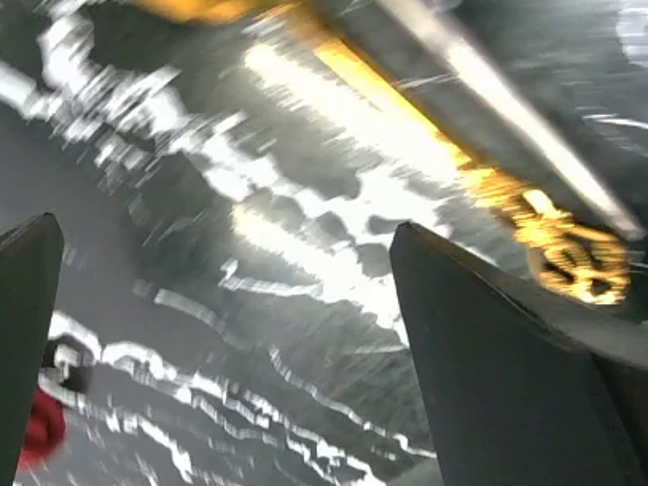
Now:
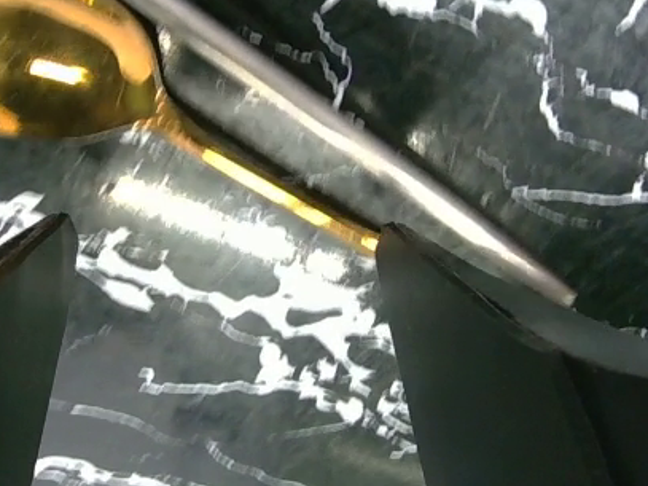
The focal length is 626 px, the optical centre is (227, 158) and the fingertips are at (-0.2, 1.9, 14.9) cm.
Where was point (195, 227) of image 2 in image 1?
[305, 118]
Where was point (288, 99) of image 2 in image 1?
[405, 1]
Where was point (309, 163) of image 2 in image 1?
[414, 67]
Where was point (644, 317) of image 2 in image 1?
out of view
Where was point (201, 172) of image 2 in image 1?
[318, 64]
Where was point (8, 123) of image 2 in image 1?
out of view
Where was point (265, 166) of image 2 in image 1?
[374, 66]
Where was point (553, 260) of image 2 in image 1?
[623, 191]
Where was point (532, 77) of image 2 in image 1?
[615, 3]
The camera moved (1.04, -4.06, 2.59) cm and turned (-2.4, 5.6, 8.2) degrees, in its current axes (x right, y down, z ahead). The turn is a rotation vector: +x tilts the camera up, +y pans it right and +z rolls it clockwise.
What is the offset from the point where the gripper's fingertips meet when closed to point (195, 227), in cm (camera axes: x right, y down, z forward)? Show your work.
Same point in image 1: (305, 118)
Lens distortion: small
Corrected for the turn = (305, 118) rotated by (2.4, -5.6, -8.2) degrees = (235, 86)
Shift in y = 86 - 227 = -141 px
Pixels from centre = 86 - 158 = -72 px
Depth = (focal length · move down - pixels from centre · move ahead) / shift = (626 · (-4.06) - (-72) · 2.59) / (-141) = (-2541.56 - (-186.48)) / (-141) = -2355.08 / (-141) = 16.7 cm
Right of the camera = (x - centre x) · depth / focal length = (195 - 227) · 16.7 / 626 = -0.9 cm
Down from the camera = (y - centre y) · depth / focal length = (227 - 158) · 16.7 / 626 = 1.8 cm
From the fingertips = (right, down, depth) - fingertips = (-0.9, 1.8, 16.7) - (-0.2, 1.9, 14.9) = (-0.7, -0.1, 1.8) cm
Between the fingers? maybe
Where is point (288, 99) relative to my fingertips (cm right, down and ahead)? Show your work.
Same point in image 1: (405, 1)
Lens distortion: small
Corrected for the turn = (405, 1) rotated by (2.4, -5.6, -8.2) degrees = (317, -43)
Shift in y = -43 - 99 = -142 px
Pixels from centre = -43 - 158 = -201 px
Depth = (focal length · move down - pixels from centre · move ahead) / shift = (626 · (-4.06) - (-201) · 2.59) / (-142) = (-2541.56 - (-520.59)) / (-142) = -2020.97 / (-142) = 14.2 cm
Right of the camera = (x - centre x) · depth / focal length = (288 - 227) · 14.2 / 626 = 1.4 cm
Down from the camera = (y - centre y) · depth / focal length = (99 - 158) · 14.2 / 626 = -1.3 cm
From the fingertips = (right, down, depth) - fingertips = (1.4, -1.3, 14.2) - (-0.2, 1.9, 14.9) = (1.6, -3.2, -0.7) cm
Between the fingers? no
